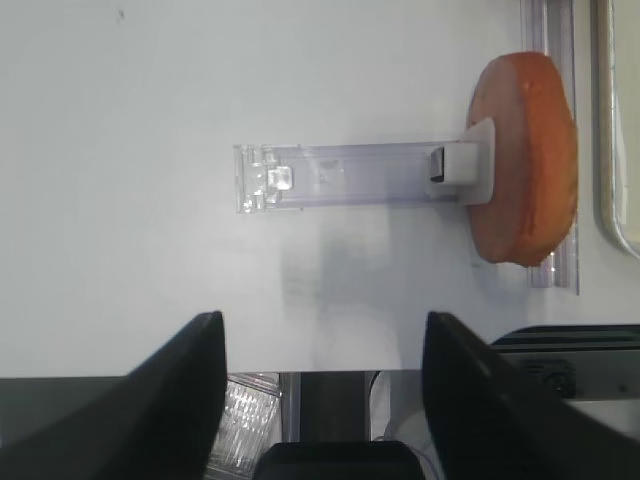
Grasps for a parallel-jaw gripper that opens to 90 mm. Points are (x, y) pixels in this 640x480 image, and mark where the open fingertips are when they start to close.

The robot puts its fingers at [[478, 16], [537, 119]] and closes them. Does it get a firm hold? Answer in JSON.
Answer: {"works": false, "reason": "finger_hits_object"}

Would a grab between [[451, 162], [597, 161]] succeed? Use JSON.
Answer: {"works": true}

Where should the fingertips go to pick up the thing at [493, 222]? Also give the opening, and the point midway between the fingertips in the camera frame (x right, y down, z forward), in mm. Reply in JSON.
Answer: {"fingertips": [[448, 139], [598, 227]], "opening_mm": 73, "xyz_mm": [86, -15, 210]}

